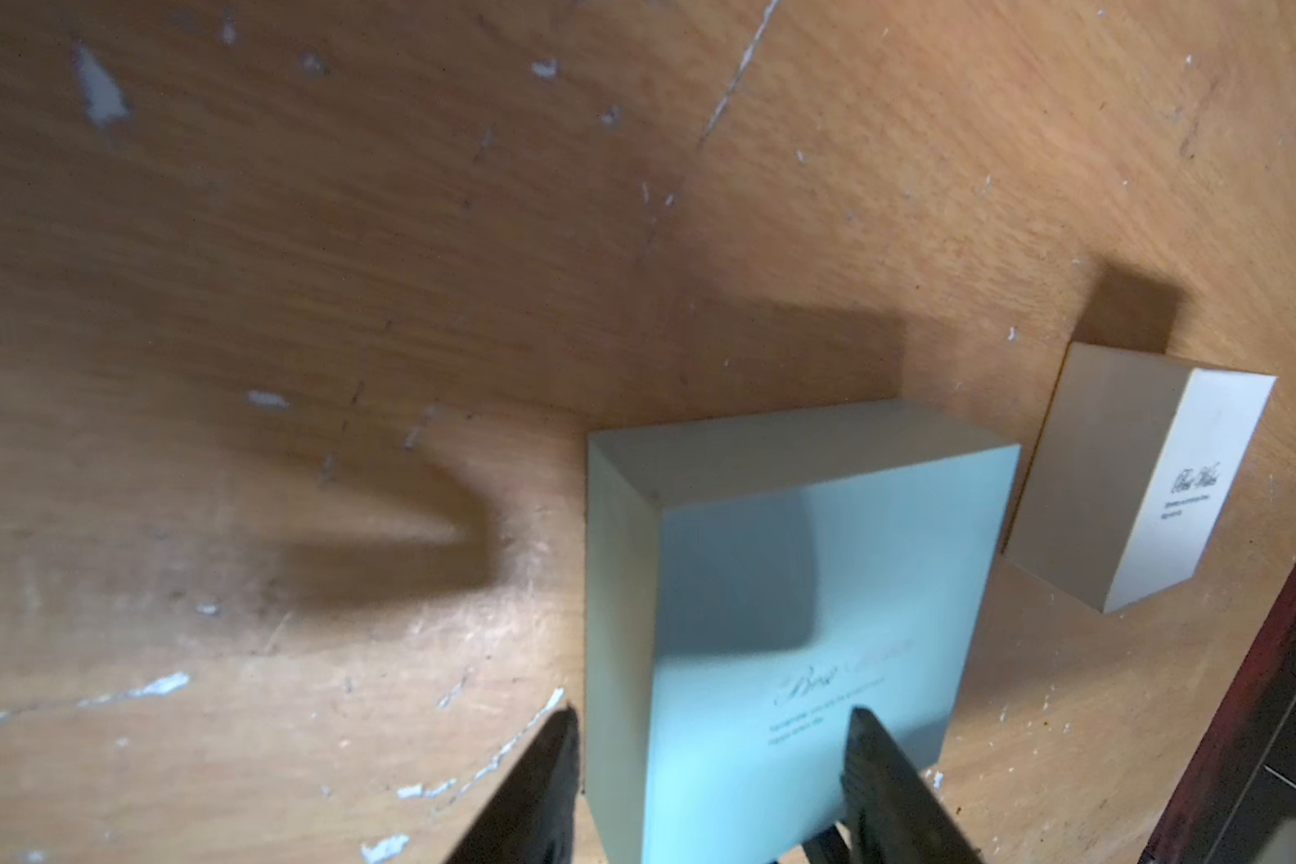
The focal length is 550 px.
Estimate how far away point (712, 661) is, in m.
0.10
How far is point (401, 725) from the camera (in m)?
0.11
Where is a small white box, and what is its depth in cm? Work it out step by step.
Pixel: (1152, 422)
Edge pixels: (1090, 604), (1173, 358)
Apparent size = √((1173 - 1090)² + (604 - 358)²) = 260 px
Actual size ≈ 8.1 cm
Depth = focal length · actual size / apparent size = 550 · 8.1 / 260 = 17.1 cm
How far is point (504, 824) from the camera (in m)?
0.07
